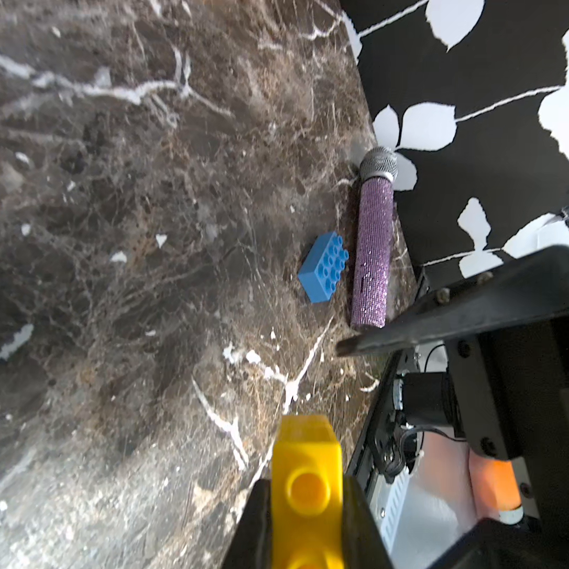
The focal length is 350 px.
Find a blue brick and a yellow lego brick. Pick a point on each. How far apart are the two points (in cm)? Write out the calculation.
Blue brick: pixel (326, 259), depth ≈ 32.3 cm
Yellow lego brick: pixel (308, 567), depth ≈ 7.0 cm
Gap in the image plane ≈ 8.3 cm
Depth gap = 32.3 − 7.0 = 25.3 cm
Total distance = √(gap in the image plane² + depth gap²) = √(8.3² + 25.3²) = 26.6 cm
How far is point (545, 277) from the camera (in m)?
0.112
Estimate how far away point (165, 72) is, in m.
0.224
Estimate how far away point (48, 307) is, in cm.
15.2
